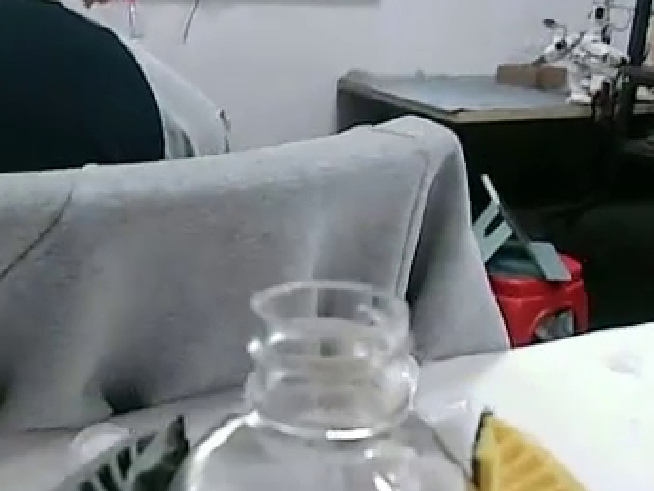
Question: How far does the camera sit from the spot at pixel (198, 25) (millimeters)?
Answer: ~1914 millimeters.

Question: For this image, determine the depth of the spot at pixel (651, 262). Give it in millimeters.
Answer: ~1379 millimeters.

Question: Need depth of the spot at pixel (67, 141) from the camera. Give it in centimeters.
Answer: ~57.9 centimeters.

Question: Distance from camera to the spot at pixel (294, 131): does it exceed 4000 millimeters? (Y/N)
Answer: N.

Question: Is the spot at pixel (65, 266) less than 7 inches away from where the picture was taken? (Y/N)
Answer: N.

